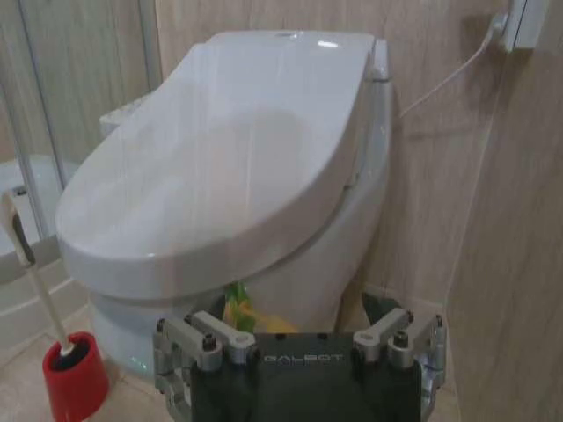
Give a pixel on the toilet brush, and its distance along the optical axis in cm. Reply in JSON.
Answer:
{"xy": [31, 265], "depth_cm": 54.5}

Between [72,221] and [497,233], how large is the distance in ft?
2.479

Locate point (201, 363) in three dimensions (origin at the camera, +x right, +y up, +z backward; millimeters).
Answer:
(-36, -49, -124)

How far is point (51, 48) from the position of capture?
75.8 cm

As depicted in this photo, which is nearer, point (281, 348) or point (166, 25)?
point (281, 348)

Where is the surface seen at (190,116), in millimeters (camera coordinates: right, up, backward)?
(-149, 117, -461)

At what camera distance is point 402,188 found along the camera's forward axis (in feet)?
2.780

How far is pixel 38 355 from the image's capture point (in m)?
0.753

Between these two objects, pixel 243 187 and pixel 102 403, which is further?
pixel 102 403

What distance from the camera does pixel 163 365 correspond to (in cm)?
15.6

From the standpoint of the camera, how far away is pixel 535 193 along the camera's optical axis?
0.479m

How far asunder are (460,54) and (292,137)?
595 mm

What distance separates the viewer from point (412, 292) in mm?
907

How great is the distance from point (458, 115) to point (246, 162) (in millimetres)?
659

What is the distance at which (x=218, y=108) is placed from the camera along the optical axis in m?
0.463

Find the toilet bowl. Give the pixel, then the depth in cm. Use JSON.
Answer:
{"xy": [299, 281], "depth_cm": 36.1}

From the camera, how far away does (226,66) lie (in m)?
0.543

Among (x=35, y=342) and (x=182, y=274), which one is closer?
(x=182, y=274)

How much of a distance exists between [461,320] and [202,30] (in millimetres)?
1015
